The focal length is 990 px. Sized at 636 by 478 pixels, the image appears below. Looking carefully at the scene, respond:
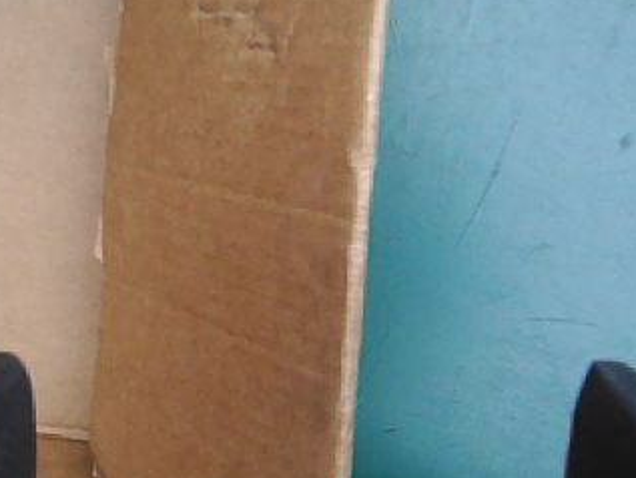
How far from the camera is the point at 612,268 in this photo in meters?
0.29

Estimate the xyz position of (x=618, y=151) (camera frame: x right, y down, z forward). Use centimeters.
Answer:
(8.6, -2.5, 28.6)

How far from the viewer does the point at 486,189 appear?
0.29 m

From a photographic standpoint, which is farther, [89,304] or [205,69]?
[89,304]

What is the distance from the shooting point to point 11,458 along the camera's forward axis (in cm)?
11.4

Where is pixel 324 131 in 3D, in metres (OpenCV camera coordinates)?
(0.001, -0.020, 0.187)

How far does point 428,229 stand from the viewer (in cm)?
28.9

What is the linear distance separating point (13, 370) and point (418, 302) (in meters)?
0.19

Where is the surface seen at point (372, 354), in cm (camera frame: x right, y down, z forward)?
(1.6, 3.3, 29.2)

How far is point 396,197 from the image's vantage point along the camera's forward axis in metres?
0.29

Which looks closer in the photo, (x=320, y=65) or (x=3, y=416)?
(x=3, y=416)

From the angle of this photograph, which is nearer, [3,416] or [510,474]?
[3,416]

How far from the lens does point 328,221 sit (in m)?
0.19

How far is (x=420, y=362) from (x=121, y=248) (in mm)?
93

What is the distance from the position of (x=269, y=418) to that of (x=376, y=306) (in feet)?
0.32

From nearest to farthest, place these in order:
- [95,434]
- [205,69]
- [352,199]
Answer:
[352,199] → [205,69] → [95,434]

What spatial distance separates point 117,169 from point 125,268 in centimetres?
2.7

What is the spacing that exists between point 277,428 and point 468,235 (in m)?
0.11

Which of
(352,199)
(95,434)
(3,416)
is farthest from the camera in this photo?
(95,434)

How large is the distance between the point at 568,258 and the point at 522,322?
2.3 centimetres

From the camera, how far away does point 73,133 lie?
288mm

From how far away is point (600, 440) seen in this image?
0.371ft

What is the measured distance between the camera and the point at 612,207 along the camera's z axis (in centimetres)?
28.7
